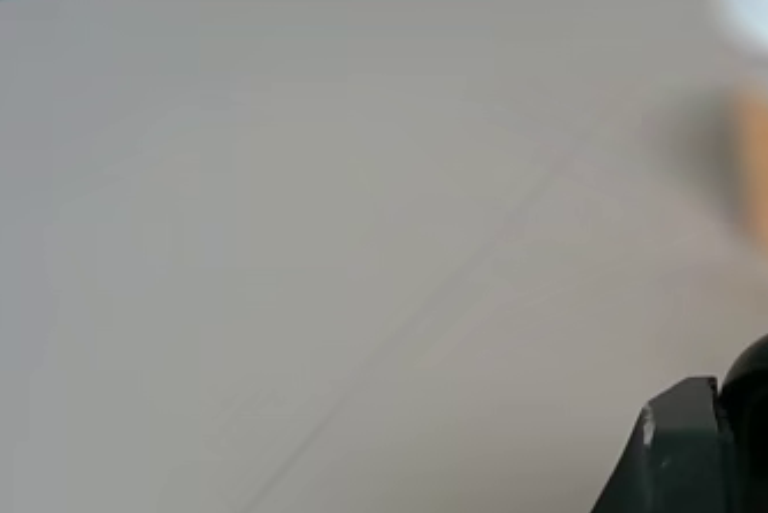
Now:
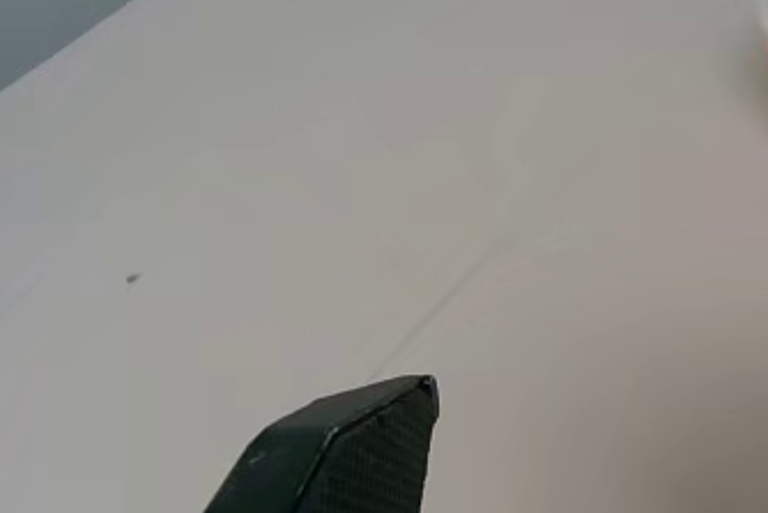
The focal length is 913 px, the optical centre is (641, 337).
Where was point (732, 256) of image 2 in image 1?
[690, 337]
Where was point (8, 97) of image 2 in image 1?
out of view
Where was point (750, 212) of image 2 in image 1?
[701, 291]
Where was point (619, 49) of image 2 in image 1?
[523, 129]
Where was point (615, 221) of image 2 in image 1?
[550, 306]
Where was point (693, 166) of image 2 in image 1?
[629, 246]
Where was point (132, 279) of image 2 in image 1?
out of view
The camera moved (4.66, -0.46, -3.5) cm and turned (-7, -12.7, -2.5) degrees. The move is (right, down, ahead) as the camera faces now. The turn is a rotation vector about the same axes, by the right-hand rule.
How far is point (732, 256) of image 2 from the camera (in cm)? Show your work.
In image 1: (690, 337)
Lens distortion: small
Corrected for the turn = (690, 337) rotated by (7, 12.7, 2.5) degrees = (903, 229)
Shift in x = 903 - 732 = 171 px
Pixels from centre = 903 - 641 = 262 px
Depth = (focal length × move right - pixels from centre × move ahead) / shift = (913 × 4.66 - 262 × (-3.5)) / 171 = (4254.58 - (-917)) / 171 = 5171.58 / 171 = 30.2 cm
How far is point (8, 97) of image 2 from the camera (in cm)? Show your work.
In image 1: out of view, so can't triangulate
Depth ≈ 53.4 cm
